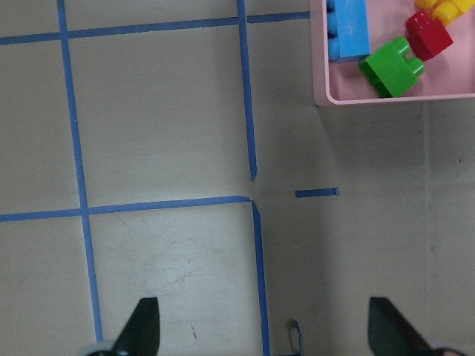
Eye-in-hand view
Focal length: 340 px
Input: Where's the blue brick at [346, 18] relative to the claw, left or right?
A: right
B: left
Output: A: right
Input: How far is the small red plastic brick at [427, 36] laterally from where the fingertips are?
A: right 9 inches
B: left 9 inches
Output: A: right 9 inches
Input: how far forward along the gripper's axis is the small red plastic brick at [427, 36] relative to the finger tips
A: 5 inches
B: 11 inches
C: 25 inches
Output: B: 11 inches
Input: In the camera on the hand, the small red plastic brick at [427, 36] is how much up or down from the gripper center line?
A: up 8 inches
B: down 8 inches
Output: A: up 8 inches
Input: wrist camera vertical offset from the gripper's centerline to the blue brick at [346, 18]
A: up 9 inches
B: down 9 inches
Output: A: up 9 inches
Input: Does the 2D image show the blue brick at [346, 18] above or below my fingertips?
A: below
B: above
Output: B: above
